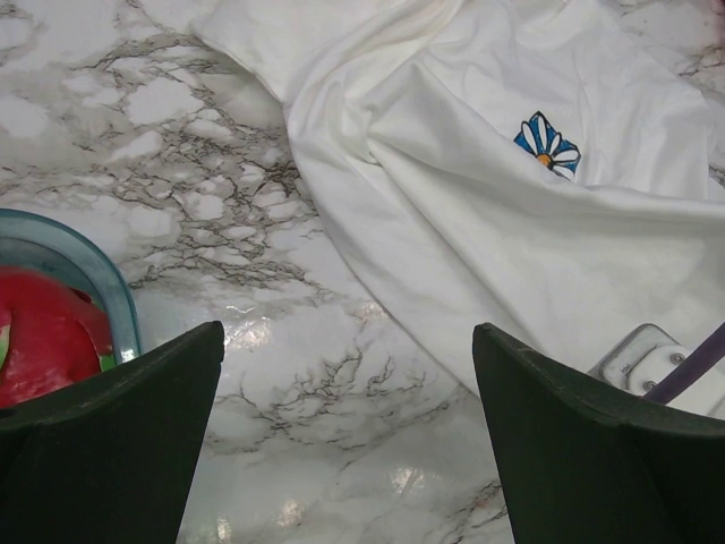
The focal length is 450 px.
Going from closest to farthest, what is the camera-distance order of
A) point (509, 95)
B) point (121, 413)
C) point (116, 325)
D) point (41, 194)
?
point (121, 413), point (116, 325), point (41, 194), point (509, 95)

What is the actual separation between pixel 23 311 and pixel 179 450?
0.18 meters

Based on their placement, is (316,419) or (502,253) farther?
(502,253)

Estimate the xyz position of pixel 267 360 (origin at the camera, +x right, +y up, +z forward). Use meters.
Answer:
(-0.074, -0.063, 0.337)

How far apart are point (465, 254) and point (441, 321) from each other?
6.2 centimetres

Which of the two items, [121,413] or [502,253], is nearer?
[121,413]

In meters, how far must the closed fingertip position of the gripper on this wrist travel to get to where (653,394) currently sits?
0.15

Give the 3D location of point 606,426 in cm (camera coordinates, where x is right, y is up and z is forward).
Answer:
(3.7, -2.3, 6.8)

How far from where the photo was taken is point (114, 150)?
1.127 ft

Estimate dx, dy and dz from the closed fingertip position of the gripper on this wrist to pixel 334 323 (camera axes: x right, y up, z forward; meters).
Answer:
(-0.018, -0.018, 0.204)

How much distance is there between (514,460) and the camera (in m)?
0.11

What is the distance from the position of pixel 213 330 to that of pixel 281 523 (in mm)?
236

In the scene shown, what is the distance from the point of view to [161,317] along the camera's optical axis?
0.33 metres

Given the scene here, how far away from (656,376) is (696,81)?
0.47 m

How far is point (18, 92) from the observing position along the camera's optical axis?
0.34 meters

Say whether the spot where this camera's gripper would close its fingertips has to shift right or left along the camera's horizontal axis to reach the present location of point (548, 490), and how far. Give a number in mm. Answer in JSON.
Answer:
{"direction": "right", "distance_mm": 44}

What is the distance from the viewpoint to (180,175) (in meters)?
0.35

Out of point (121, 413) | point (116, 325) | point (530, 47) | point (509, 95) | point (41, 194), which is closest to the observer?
point (121, 413)

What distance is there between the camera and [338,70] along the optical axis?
0.36 m

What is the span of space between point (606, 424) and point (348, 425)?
0.955ft

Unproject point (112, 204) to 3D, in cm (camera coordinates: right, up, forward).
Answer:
(-19.2, 5.5, 33.5)

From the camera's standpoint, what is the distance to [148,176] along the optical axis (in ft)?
1.13

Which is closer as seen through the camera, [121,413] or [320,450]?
[121,413]

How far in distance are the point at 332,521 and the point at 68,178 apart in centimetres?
32.4

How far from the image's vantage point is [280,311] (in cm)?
34.6

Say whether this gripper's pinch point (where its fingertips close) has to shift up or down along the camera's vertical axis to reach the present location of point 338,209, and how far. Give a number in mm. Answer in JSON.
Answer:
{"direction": "up", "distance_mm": 75}

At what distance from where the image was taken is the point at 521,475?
0.10 m
